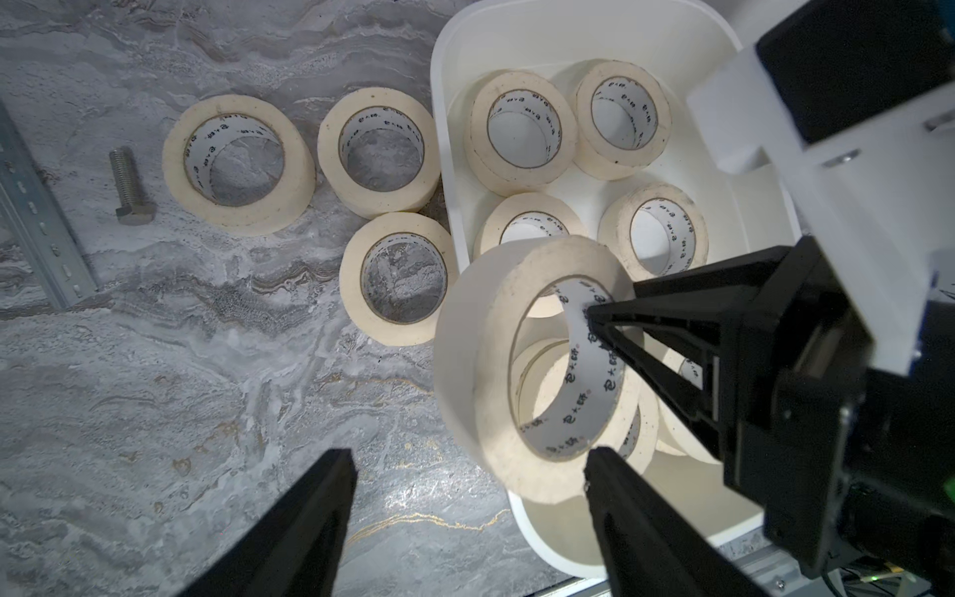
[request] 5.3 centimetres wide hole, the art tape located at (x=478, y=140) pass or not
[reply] No.
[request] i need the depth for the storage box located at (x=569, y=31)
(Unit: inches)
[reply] 13.5 inches.
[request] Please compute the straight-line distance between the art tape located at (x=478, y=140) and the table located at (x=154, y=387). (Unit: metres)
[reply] 0.361 metres.
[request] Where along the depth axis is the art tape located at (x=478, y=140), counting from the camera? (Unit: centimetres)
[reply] 32.9 centimetres.
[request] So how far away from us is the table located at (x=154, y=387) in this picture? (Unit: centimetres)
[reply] 29.4 centimetres.
